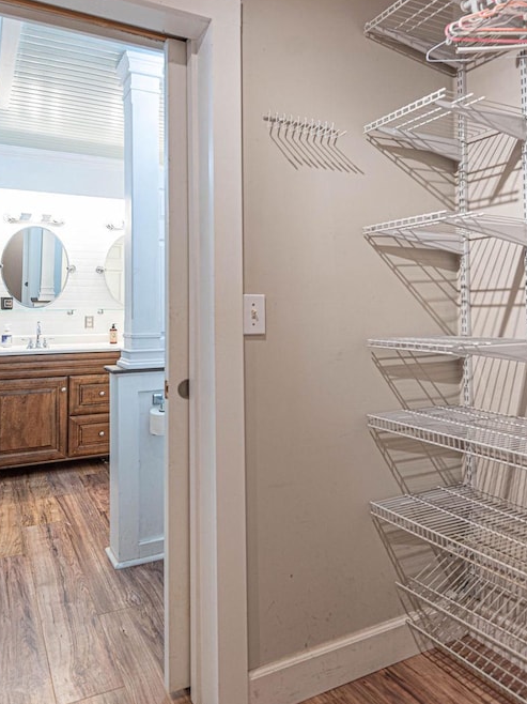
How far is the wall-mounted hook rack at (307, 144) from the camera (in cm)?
166.4
